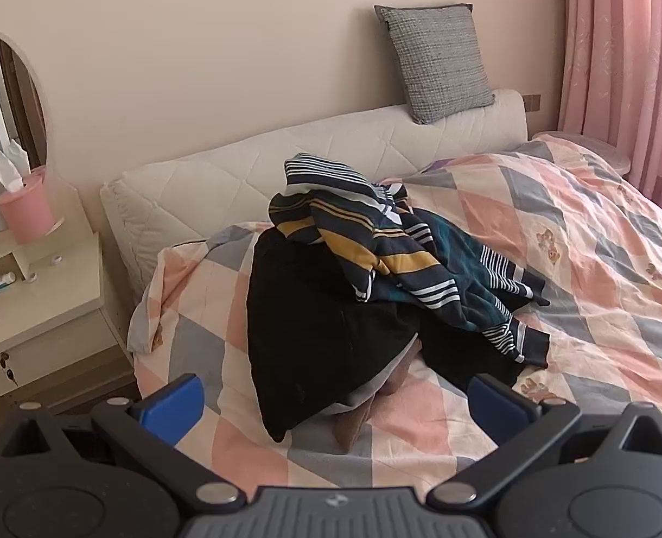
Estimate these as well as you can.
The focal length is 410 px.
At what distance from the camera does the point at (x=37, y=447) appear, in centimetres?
7.2
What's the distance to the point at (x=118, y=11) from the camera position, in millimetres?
743
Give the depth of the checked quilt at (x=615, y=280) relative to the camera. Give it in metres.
0.756
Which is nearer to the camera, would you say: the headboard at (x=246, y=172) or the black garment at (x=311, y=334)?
black garment
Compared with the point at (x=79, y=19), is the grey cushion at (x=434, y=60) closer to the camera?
no
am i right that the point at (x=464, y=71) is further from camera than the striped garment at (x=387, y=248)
yes
